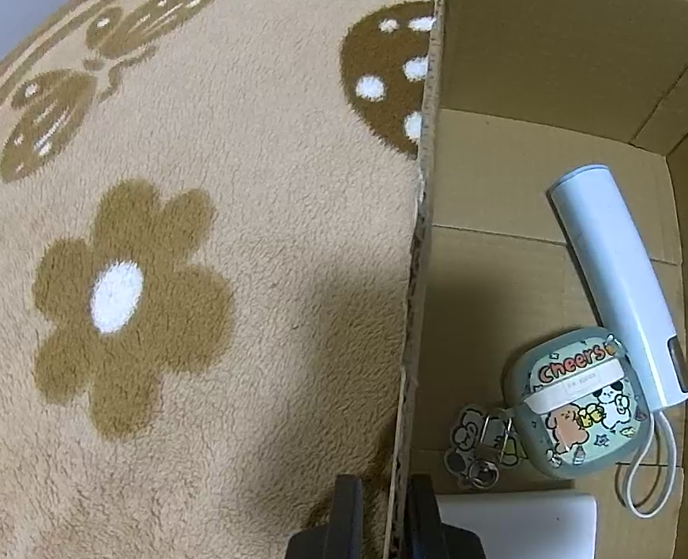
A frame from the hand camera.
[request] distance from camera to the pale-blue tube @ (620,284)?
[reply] 17.7 cm.
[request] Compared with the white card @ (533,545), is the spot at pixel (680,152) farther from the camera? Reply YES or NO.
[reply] YES.
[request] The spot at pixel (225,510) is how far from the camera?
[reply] 17.7 cm.
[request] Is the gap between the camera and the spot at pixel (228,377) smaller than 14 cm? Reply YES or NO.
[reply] NO.
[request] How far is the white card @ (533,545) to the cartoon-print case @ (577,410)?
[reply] 5.2 cm.
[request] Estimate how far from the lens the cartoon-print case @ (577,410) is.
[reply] 16.1 cm.
